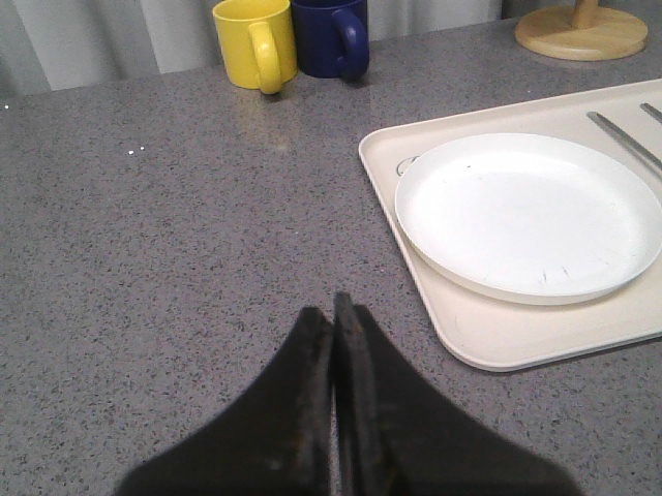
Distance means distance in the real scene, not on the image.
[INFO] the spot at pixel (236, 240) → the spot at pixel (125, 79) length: 16 inches
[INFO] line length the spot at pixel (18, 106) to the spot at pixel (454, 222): 21 inches
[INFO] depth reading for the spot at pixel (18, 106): 24 inches
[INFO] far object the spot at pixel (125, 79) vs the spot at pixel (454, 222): the spot at pixel (125, 79)
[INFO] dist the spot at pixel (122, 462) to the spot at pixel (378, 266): 8 inches
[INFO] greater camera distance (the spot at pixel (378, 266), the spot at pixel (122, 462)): the spot at pixel (378, 266)
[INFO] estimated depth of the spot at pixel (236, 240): 16 inches
